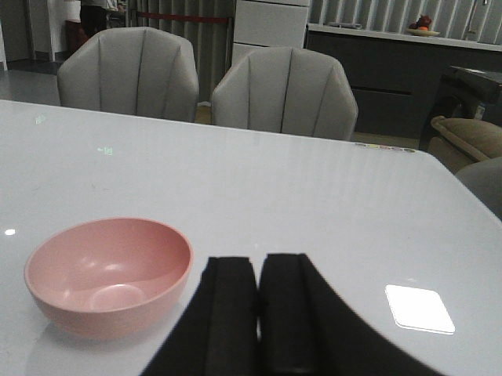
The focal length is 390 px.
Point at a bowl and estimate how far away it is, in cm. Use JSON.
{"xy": [105, 277], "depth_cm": 38.0}
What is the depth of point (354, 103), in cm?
122.7
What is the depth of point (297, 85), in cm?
132.2
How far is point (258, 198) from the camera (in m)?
0.601
